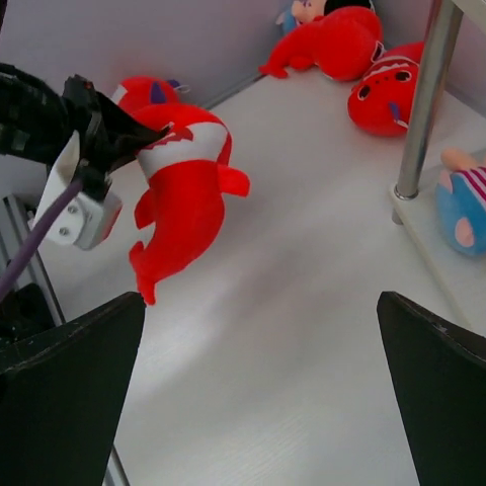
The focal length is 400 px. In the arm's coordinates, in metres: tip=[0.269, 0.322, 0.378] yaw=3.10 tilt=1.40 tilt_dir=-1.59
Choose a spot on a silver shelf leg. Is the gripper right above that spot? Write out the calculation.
Silver shelf leg: pixel (447, 15)
Where the gripper would land: (308, 419)
Offset right in the image ~ 0.131 m
Offset up in the image ~ 0.240 m
Image right, in the arm's axes = (cos(yaw), sin(yaw)) = (cos(3.10), sin(3.10)) = (-0.999, 0.042)
Image up, in the arm's axes = (-sin(yaw), cos(yaw)) = (-0.042, -0.999)
Move = offset right * image right + offset up * image up = 0.131 * (-0.999, 0.042) + 0.240 * (-0.042, -0.999) = (-0.141, -0.234) m
New position = tip + move = (0.269, 0.322) + (-0.141, -0.234) = (0.128, 0.088) m
Length of the move = sqrt((-0.141)**2 + (-0.234)**2) = 0.273 m
Lined up (within 0.02 m)? 0.273 >= 0.02, so no
